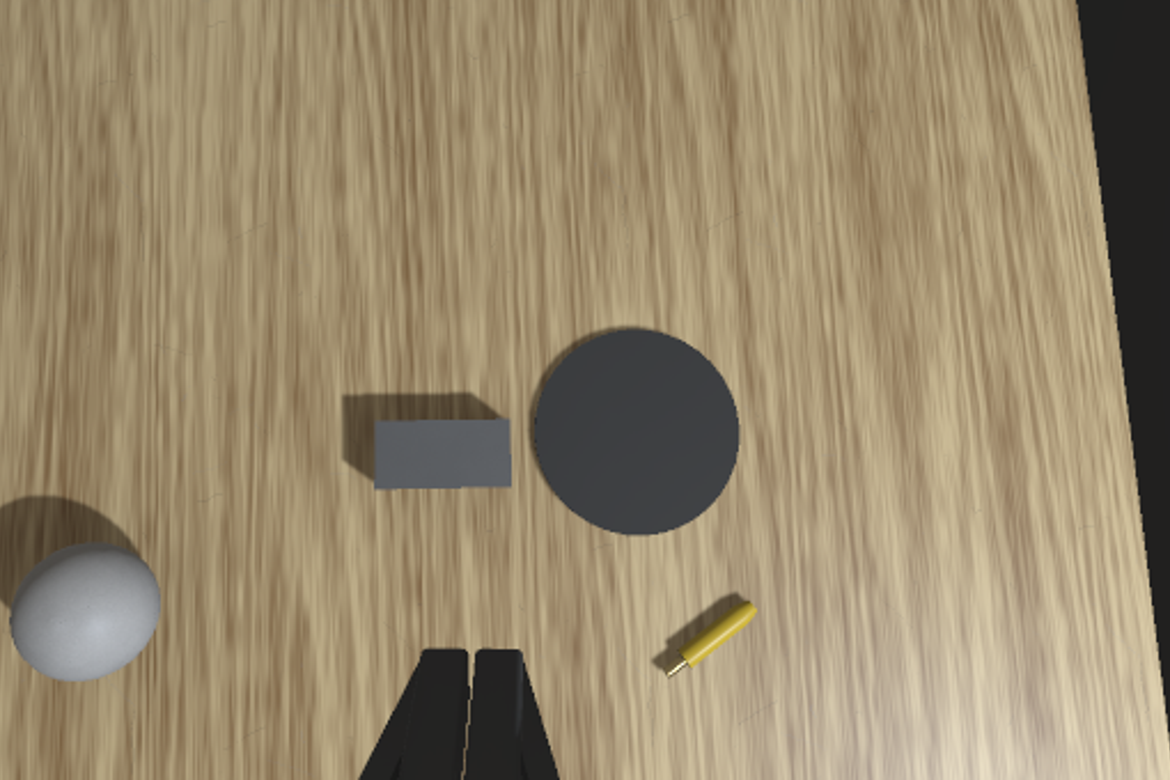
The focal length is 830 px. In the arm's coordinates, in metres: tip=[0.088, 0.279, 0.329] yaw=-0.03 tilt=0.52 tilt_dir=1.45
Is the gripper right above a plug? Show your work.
Plug: pixel (712, 636)
Spot straight below the gripper: (487, 528)
Offset right in the image ≈ 0.103 m
Offset up in the image ≈ -0.048 m
Image right, in the arm's axes = (cos(yaw), sin(yaw)) = (cos(-0.03), sin(-0.03)) = (1.000, -0.030)
Image up, in the arm's axes = (-sin(yaw), cos(yaw)) = (0.030, 1.000)
Move = offset right × image right + offset up × image up = 0.103 × (1.000, -0.030) + (-0.048) × (0.030, 1.000) = (0.102, -0.051) m
Goal = tip + move = (0.088, 0.279) + (0.102, -0.051) = (0.190, 0.228) m
Length of the move = √(0.102² + (-0.051)²) = 0.114 m
Lined up (within 0.02 m)? 0.114 ≥ 0.02, so no
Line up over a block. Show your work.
Block: pixel (441, 453)
Spot straight below the gripper: (487, 528)
Offset right in the image ≈ -0.020 m
Offset up in the image ≈ 0.034 m
Image right, in the arm's axes = (cos(yaw), sin(yaw)) = (cos(-0.03), sin(-0.03)) = (1.000, -0.030)
Image up, in the arm's axes = (-sin(yaw), cos(yaw)) = (0.030, 1.000)
Move = offset right × image right + offset up × image up = -0.020 × (1.000, -0.030) + 0.034 × (0.030, 1.000) = (-0.019, 0.035) m
Goal = tip + move = (0.088, 0.279) + (-0.019, 0.035) = (0.069, 0.314) m
Length of the move = √((-0.019)² + 0.035²) = 0.040 m
Lined up to begin with (within 0.02 m)? 0.040 ≥ 0.02, so no
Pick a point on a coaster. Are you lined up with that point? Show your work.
Coaster: pixel (636, 432)
Spot straight below the gripper: (487, 528)
Offset right in the image ≈ 0.071 m
Offset up in the image ≈ 0.045 m
Image right, in the arm's axes = (cos(yaw), sin(yaw)) = (cos(-0.03), sin(-0.03)) = (1.000, -0.030)
Image up, in the arm's axes = (-sin(yaw), cos(yaw)) = (0.030, 1.000)
Move = offset right × image right + offset up × image up = 0.071 × (1.000, -0.030) + 0.045 × (0.030, 1.000) = (0.072, 0.043) m
Goal = tip + move = (0.088, 0.279) + (0.072, 0.043) = (0.160, 0.322) m
Length of the move = √(0.072² + 0.043²) = 0.084 m
Lined up (within 0.02 m)? 0.084 ≥ 0.02, so no
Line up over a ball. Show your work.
Ball: pixel (86, 611)
Spot straight below the gripper: (487, 528)
Offset right in the image ≈ -0.158 m
Offset up in the image ≈ -0.028 m
Image right, in the arm's axes = (cos(yaw), sin(yaw)) = (cos(-0.03), sin(-0.03)) = (1.000, -0.030)
Image up, in the arm's axes = (-sin(yaw), cos(yaw)) = (0.030, 1.000)
Move = offset right × image right + offset up × image up = -0.158 × (1.000, -0.030) + (-0.028) × (0.030, 1.000) = (-0.159, -0.023) m
Goal = tip + move = (0.088, 0.279) + (-0.159, -0.023) = (-0.071, 0.256) m
Length of the move = √((-0.159)² + (-0.023)²) = 0.161 m
Lined up to begin with (within 0.02 m)? 0.161 ≥ 0.02, so no
